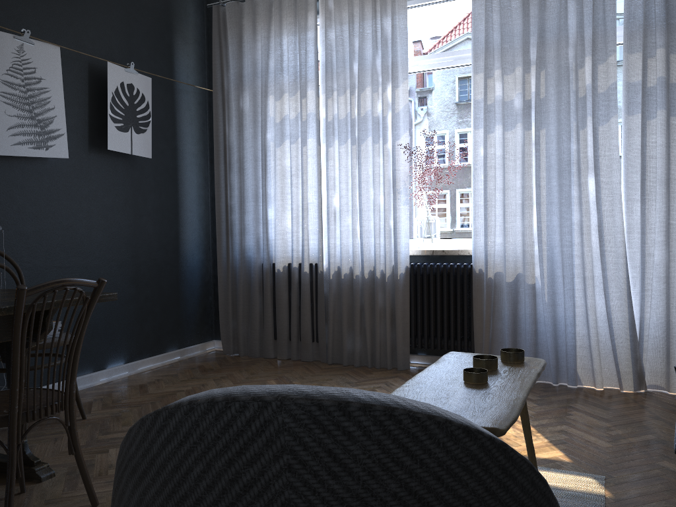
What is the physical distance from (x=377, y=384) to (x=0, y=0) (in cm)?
310

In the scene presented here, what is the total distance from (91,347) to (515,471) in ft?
12.3

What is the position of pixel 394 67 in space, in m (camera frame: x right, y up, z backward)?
(0.38, 1.33, -3.98)

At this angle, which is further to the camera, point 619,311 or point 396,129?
point 396,129

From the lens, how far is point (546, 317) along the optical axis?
362 cm

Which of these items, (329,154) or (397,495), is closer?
(397,495)

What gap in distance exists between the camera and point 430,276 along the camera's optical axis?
4005 mm

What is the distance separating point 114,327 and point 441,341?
7.32 ft

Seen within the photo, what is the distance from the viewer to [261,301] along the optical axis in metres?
4.59

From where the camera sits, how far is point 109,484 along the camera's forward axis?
88.2 inches

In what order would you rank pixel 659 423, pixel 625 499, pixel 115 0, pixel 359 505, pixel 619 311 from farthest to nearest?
pixel 115 0
pixel 619 311
pixel 659 423
pixel 625 499
pixel 359 505

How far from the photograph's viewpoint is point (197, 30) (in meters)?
4.78

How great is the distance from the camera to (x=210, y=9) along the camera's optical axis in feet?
15.9

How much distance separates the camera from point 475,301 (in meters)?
3.87

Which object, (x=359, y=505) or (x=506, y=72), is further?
(x=506, y=72)

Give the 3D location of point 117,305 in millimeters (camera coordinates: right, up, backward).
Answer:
(-1510, -290, -4004)

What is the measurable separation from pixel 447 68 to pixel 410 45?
342 millimetres

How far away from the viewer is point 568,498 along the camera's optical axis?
6.74 ft

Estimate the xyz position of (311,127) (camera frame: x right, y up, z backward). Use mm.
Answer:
(-198, 1008, -4345)

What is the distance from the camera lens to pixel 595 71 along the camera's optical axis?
3.46 m

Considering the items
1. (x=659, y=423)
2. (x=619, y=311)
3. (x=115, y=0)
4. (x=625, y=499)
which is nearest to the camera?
(x=625, y=499)

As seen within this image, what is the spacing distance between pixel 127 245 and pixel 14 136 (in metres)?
1.10

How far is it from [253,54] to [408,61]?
124 centimetres
